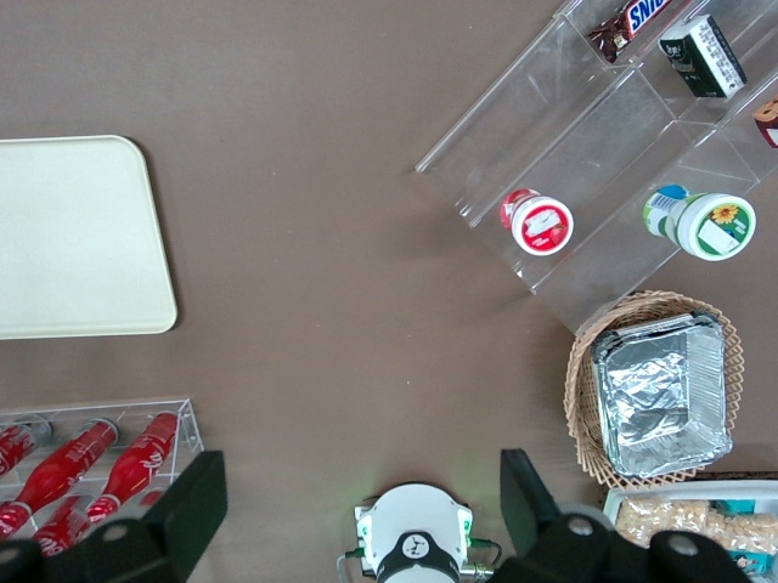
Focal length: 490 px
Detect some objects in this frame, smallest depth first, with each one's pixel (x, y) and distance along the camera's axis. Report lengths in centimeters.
1. white red jar: [541, 225], 42.8 cm
2. clear plastic organizer: [581, 129], 57.4 cm
3. silver foil package: [661, 391], 60.8 cm
4. wicker basket: [580, 401], 66.1 cm

